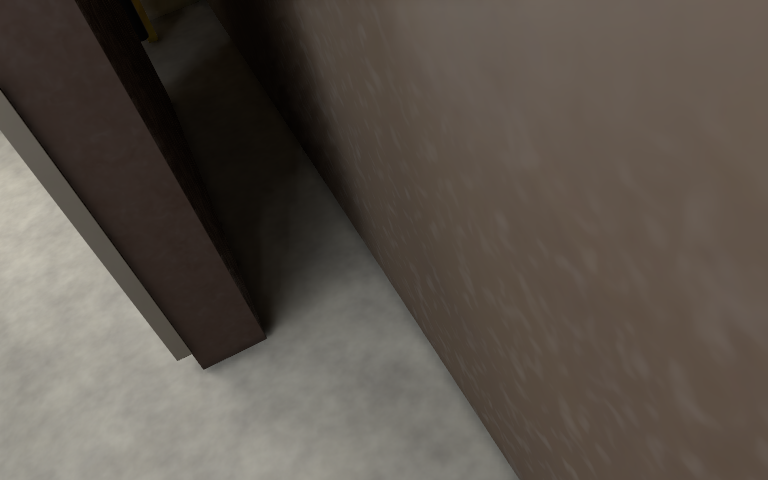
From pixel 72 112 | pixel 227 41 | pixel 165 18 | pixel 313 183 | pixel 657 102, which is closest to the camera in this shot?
pixel 657 102

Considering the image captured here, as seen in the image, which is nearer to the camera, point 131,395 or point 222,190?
point 131,395

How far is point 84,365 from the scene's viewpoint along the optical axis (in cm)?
215.9

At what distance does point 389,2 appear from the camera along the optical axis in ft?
3.06

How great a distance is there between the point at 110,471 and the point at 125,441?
93mm

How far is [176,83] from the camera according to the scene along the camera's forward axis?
11.207 feet

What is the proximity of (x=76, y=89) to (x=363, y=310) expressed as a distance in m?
1.07

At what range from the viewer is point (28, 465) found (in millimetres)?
1927

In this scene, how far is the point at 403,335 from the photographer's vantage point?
197.7cm

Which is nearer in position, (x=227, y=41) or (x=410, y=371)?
(x=410, y=371)

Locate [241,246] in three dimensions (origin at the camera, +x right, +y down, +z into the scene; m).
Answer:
(-0.534, 0.024, 2.413)

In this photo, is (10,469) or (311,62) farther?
(10,469)

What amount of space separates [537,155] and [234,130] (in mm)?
2465

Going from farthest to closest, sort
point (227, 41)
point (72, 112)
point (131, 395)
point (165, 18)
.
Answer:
point (165, 18) > point (227, 41) > point (131, 395) > point (72, 112)

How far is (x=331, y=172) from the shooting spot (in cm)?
227.7

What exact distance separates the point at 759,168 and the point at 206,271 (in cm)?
158.3

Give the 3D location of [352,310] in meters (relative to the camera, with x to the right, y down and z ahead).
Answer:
(-0.102, 0.229, 2.087)

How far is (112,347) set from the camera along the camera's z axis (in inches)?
86.21

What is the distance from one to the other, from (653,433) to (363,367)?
1.25 meters

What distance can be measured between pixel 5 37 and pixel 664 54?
1.26 m

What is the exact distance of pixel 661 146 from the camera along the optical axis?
0.50m

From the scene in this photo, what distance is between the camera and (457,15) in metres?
0.74

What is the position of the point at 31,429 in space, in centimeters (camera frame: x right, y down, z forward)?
(-110.5, 59.4, 201.8)
